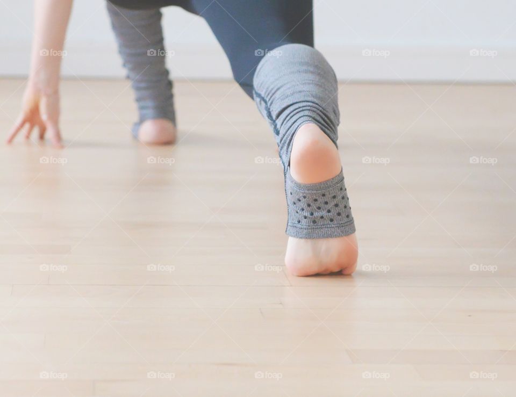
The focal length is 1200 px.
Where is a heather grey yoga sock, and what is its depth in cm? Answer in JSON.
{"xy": [288, 110], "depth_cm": 153.3}
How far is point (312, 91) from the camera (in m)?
1.536
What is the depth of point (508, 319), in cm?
141.9
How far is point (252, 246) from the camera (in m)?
1.667
